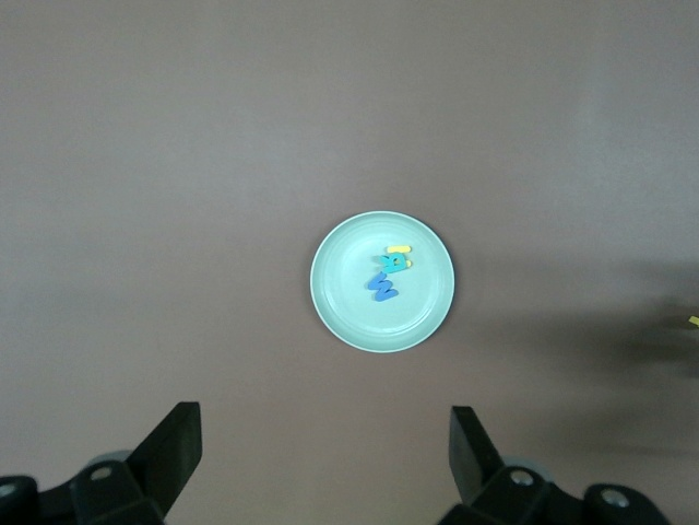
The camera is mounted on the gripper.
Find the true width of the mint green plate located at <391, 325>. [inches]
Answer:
7.8 inches
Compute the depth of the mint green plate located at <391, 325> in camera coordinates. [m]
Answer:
0.611 meters
